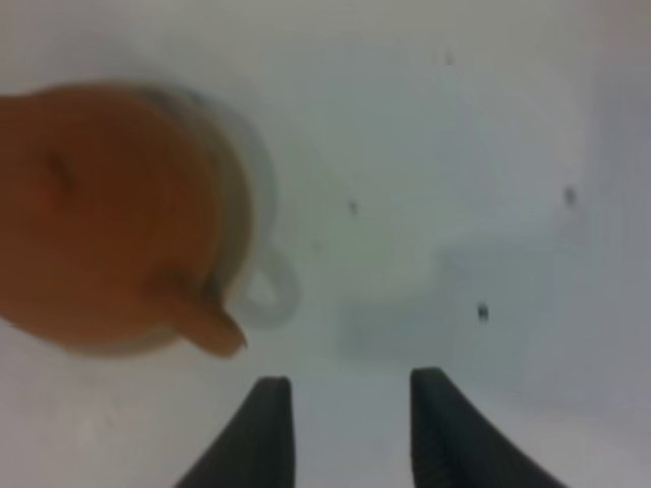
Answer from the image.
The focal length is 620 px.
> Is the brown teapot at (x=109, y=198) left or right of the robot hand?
Left.
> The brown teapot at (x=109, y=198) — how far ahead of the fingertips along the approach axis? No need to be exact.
9 centimetres.
